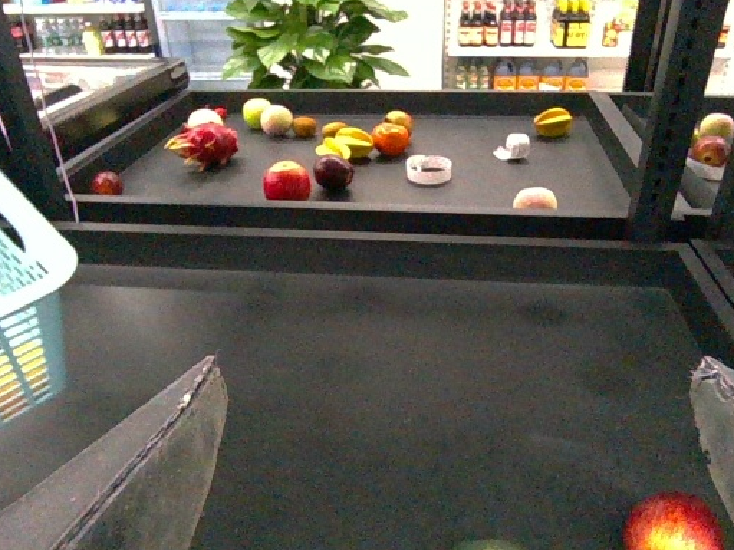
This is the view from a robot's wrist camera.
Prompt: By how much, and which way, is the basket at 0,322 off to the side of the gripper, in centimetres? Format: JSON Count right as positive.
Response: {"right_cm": -30.6}

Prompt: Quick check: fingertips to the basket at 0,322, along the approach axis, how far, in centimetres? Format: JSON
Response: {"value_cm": 25.9}

